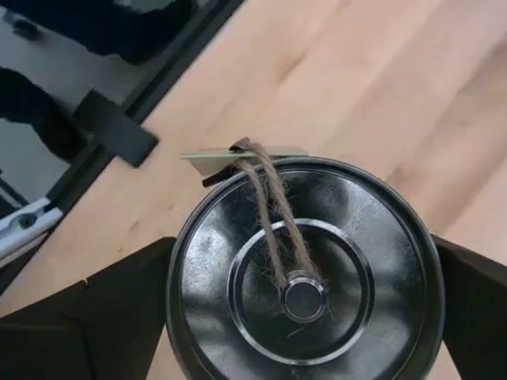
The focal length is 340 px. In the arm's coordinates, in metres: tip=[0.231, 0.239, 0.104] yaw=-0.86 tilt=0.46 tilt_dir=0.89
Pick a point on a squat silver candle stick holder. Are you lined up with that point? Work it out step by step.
Squat silver candle stick holder: pixel (304, 280)
Going straight down, the gripper lands at: (296, 251)
Offset right in the image ≈ 0.002 m
Offset up in the image ≈ -0.006 m
Image right, in the arm's axes = (cos(yaw), sin(yaw)) = (cos(-0.86), sin(-0.86)) = (0.652, -0.758)
Image up, in the arm's axes = (-sin(yaw), cos(yaw)) = (0.758, 0.652)
Move = offset right * image right + offset up * image up = 0.002 * (0.652, -0.758) + (-0.006) * (0.758, 0.652) = (-0.003, -0.005) m
New position = tip + move = (0.231, 0.239) + (-0.003, -0.005) = (0.228, 0.234) m
Length of the move = sqrt((-0.003)^2 + (-0.005)^2) = 0.006 m
Lined up (within 0.02 m)? 0.006 < 0.02, so yes
